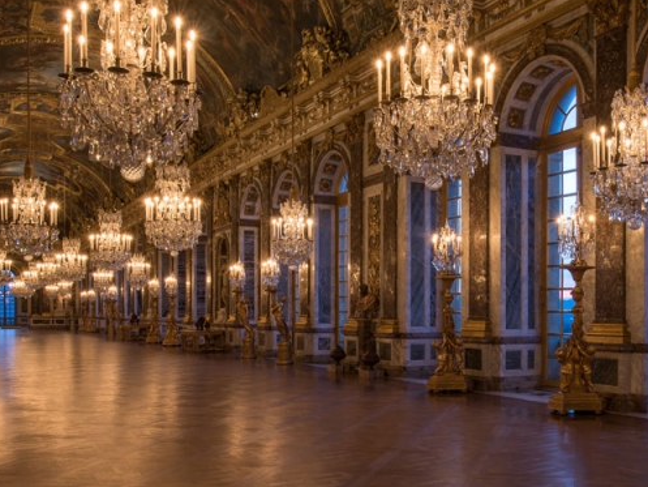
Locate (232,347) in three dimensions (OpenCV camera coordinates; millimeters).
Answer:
(-2565, 3093, 23042)

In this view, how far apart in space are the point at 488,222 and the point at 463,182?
0.85 m

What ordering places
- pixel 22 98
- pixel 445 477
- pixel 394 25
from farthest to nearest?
pixel 22 98, pixel 394 25, pixel 445 477

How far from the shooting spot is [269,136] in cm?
2066

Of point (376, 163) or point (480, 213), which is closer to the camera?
point (480, 213)

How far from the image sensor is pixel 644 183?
7.42 m

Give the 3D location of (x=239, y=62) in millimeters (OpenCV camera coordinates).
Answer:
(-2139, -4770, 21668)

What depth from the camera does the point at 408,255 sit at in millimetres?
14218

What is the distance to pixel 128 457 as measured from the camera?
6.31m

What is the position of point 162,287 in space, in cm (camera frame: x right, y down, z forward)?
(-592, 175, 3024)

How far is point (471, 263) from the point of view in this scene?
11898mm

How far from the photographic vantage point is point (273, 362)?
18.6 metres

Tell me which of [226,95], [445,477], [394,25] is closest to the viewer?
[445,477]

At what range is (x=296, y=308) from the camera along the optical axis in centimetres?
1866

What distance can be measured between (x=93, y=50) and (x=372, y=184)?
9978 millimetres

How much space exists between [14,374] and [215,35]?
1039 centimetres

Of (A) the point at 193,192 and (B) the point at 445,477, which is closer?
(B) the point at 445,477

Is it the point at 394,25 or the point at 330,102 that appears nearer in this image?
the point at 394,25

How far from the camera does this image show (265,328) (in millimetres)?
20955

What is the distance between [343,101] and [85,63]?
1045 cm

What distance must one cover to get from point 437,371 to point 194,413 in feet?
12.9

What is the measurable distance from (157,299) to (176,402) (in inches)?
840

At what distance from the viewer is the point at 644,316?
8792 millimetres
